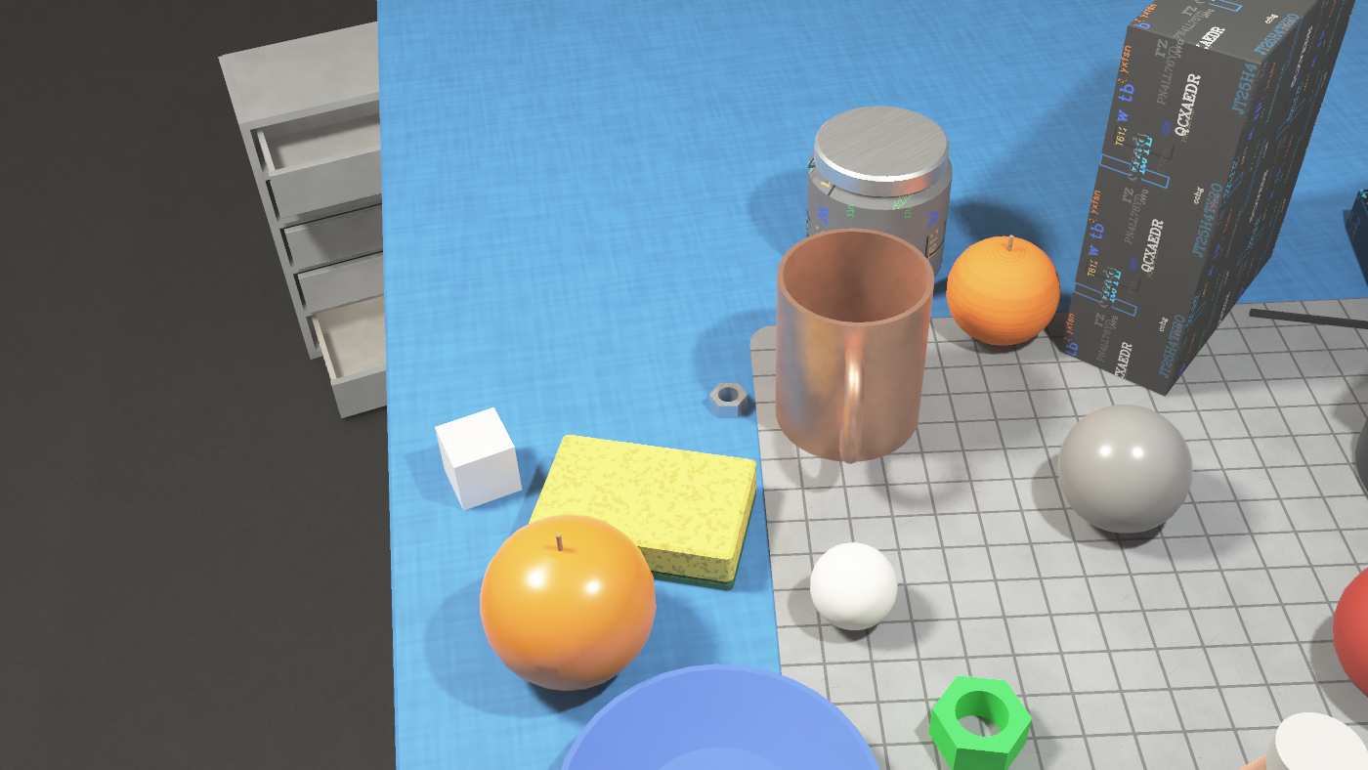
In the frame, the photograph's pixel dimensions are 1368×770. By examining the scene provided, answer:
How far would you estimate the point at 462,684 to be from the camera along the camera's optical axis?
66.1cm

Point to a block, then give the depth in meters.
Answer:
(479, 458), 0.725 meters

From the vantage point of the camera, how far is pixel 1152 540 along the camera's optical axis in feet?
2.325

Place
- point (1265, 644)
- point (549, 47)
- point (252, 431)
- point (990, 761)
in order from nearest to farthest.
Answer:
point (990, 761) < point (1265, 644) < point (549, 47) < point (252, 431)

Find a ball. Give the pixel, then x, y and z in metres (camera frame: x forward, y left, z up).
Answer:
(853, 586), at (0.646, -0.081, -0.096)

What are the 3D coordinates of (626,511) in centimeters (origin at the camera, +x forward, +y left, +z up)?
(70.2, 3.0, -6.6)

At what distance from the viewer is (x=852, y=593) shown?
646mm

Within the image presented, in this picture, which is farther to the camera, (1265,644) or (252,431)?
(252,431)

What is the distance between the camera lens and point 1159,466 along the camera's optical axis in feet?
2.194

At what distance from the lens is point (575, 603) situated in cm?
60.7

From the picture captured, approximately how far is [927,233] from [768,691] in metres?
0.330

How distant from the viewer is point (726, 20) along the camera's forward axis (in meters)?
1.136

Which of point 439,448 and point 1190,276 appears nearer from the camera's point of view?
point 1190,276

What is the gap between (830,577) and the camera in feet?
2.139

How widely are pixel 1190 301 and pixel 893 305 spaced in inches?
6.31

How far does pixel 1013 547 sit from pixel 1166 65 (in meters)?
0.255

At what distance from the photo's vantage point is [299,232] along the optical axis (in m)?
1.967

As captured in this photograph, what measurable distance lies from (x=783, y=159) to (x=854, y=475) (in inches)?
12.43

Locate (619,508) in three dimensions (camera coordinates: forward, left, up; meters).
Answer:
(0.704, 0.034, -0.064)
